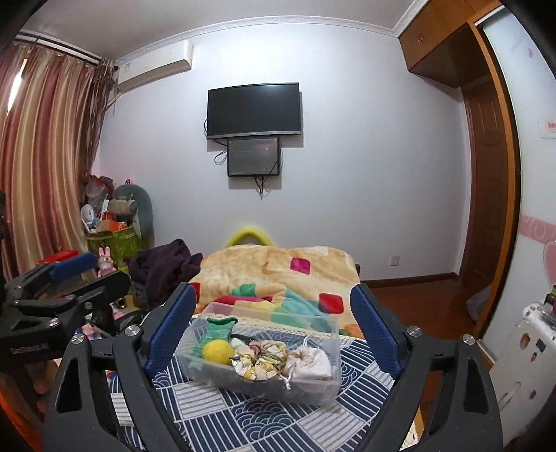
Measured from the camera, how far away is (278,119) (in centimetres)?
144.6

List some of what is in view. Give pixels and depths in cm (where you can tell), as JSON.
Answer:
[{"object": "TV", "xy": [254, 110], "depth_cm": 143.8}, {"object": "clear plastic bin", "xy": [330, 386]}, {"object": "colourful blanket", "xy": [278, 268], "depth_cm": 86.5}, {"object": "green knitted sock", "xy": [217, 332], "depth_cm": 32.9}, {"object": "white drawstring pouch", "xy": [311, 362], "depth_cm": 26.0}, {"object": "yellow ball", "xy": [217, 352], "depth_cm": 27.0}]

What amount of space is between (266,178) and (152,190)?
1035 mm

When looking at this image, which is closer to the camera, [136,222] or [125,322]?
[125,322]

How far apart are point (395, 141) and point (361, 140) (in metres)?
0.318

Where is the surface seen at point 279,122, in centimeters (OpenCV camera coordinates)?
(5.8, -80.8, 145.0)

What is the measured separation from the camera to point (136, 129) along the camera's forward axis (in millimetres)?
1589

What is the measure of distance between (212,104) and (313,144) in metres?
0.860

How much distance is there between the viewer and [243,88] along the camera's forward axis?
1400mm

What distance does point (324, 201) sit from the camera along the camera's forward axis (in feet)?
5.348

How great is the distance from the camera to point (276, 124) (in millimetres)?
1456

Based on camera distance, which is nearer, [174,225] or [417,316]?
[417,316]

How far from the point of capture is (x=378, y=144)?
1485 mm

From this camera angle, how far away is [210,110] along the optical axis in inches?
57.35

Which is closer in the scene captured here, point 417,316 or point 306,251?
point 306,251

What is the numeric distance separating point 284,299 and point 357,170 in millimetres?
1317

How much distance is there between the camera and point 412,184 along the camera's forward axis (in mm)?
1530

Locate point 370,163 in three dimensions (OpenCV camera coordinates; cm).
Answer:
(79.1, -54.0, 152.7)
